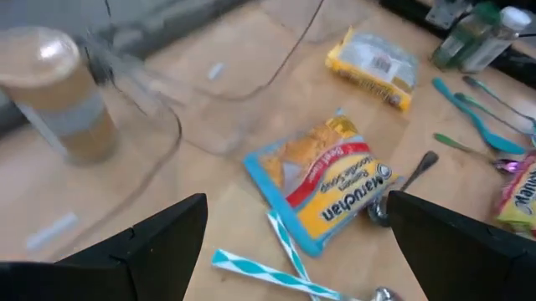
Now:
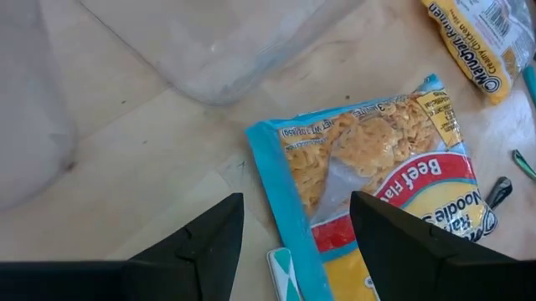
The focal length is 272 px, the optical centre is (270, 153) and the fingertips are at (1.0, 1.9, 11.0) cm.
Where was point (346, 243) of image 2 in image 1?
[303, 200]
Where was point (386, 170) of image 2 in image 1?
[312, 159]
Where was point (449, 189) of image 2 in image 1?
[350, 159]
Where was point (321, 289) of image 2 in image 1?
[298, 226]
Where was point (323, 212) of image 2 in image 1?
[287, 187]
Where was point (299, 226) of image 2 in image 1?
[278, 197]
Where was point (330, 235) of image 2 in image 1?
[295, 197]
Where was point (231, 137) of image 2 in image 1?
[237, 167]
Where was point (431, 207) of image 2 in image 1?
[341, 170]
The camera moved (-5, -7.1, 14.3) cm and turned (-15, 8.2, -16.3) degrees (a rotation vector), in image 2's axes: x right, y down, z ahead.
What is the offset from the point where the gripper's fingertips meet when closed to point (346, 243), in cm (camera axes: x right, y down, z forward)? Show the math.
Same point in image 1: (303, 200)
Lens distortion: small
Corrected for the turn = (303, 200) rotated by (15, -8.2, 16.3) degrees = (260, 131)
Shift in y = 131 - 243 = -112 px
Pixels from centre = 131 - 153 = -22 px
Depth = (focal length * move down - pixels from centre * move ahead) / shift = (272 * (-7.1) - (-22) * 14.3) / (-112) = (-1931.2 - (-314.6)) / (-112) = -1616.6 / (-112) = 14.4 cm
Right of the camera = (x - centre x) * depth / focal length = (346 - 270) * 14.4 / 272 = 4.0 cm
Down from the camera = (y - centre y) * depth / focal length = (243 - 153) * 14.4 / 272 = 4.8 cm
Offset = (right, down, depth) - fingertips = (4.0, 4.8, 14.4) - (1.0, 1.9, 11.0) = (3.0, 2.9, 3.4) cm
Between the fingers? no
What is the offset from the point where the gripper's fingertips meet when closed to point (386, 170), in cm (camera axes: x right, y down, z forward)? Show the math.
Same point in image 1: (312, 159)
Lens distortion: small
Corrected for the turn = (312, 159) rotated by (15, -8.2, 16.3) degrees = (280, 94)
Shift in x = 280 - 386 = -106 px
Pixels from centre = 280 - 270 = 10 px
Depth = (focal length * move right - pixels from centre * move ahead) / shift = (272 * (-5) - 10 * 14.3) / (-106) = (-1360 - 143) / (-106) = -1503 / (-106) = 14.2 cm
Right of the camera = (x - centre x) * depth / focal length = (386 - 270) * 14.2 / 272 = 6.1 cm
Down from the camera = (y - centre y) * depth / focal length = (170 - 153) * 14.2 / 272 = 0.9 cm
Offset = (right, down, depth) - fingertips = (6.1, 0.9, 14.2) - (1.0, 1.9, 11.0) = (5.1, -1.0, 3.2) cm
Between the fingers? no
